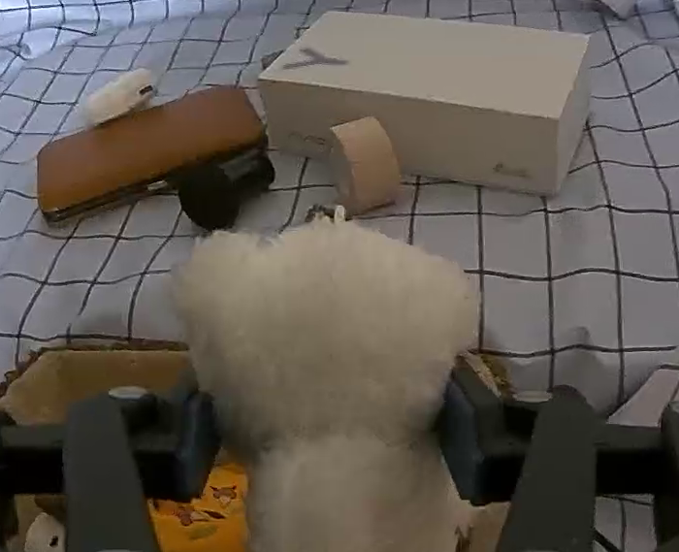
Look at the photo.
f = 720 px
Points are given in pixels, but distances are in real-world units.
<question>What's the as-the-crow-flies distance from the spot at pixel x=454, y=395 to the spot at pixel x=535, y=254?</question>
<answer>About 24.9 cm, straight-line.</answer>
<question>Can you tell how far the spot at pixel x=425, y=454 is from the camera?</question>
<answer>Its depth is about 11.2 cm.</answer>
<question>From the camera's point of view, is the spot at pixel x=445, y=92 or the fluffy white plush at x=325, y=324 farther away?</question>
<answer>Looks like the spot at pixel x=445, y=92.</answer>
